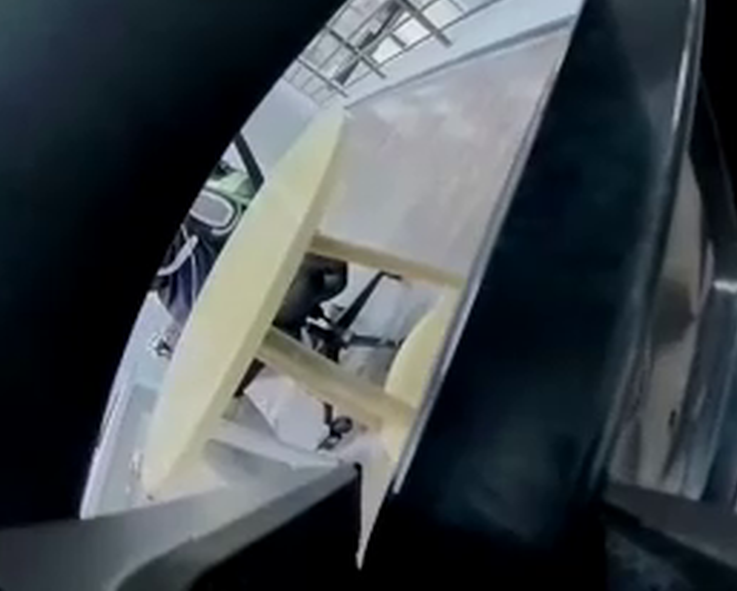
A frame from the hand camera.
(1) In this image, is the surface at (440, 87) over 20 ft away from the camera? Reply YES or NO.
Solution: NO.
(2) Is the camera more than 18 ft away from the surface at (385, 225)? Reply YES or NO.
Solution: NO.
(3) Give the depth of the surface at (368, 360) relative to the camera. Measure in feet.
Solution: ~6 ft.
(4) i need the depth for the surface at (365, 331)
Measure in feet.
Solution: ~6 ft.
(5) Out of the surface at (434, 245) and the surface at (170, 279), which is closer in?
Solution: The surface at (170, 279).
(6) Distance between the surface at (434, 245) and the surface at (440, 87) please
Measure in feet.
Solution: ~5 ft.
